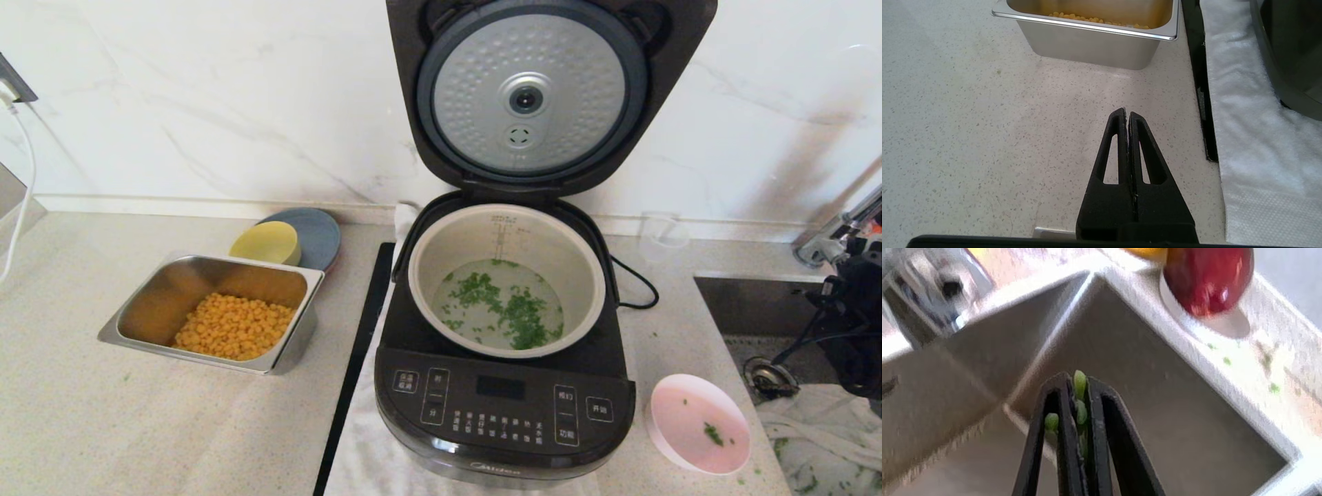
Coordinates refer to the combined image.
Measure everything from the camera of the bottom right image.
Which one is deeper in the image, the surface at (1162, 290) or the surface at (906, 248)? The surface at (1162, 290)
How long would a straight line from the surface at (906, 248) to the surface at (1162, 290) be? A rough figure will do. About 0.31 meters
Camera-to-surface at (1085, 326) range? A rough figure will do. About 0.48 meters
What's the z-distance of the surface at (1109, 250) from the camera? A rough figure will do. About 0.45 meters
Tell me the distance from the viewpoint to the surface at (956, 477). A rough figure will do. About 0.47 meters
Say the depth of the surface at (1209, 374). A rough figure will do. About 0.44 meters
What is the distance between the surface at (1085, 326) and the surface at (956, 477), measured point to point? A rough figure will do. About 0.22 meters
